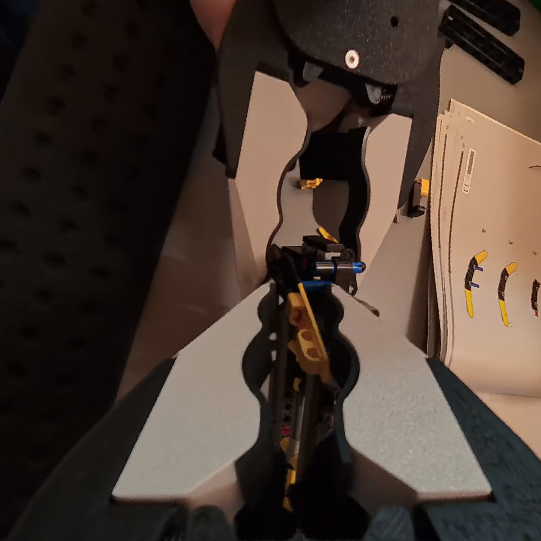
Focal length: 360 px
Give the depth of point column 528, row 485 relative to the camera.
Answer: 0.055 metres
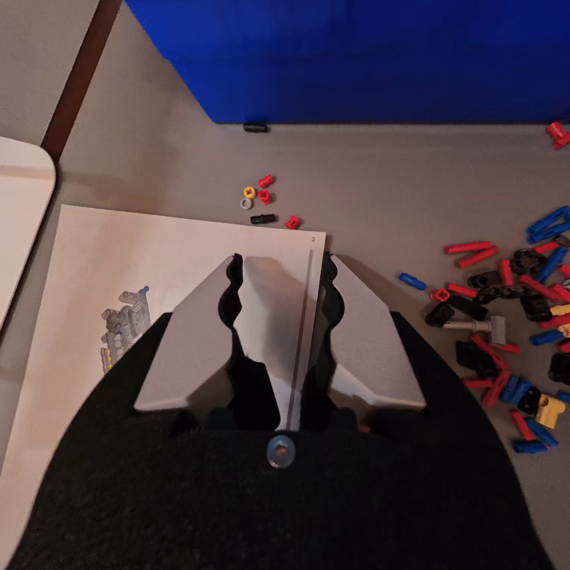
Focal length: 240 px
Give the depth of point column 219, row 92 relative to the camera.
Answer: 0.143 metres
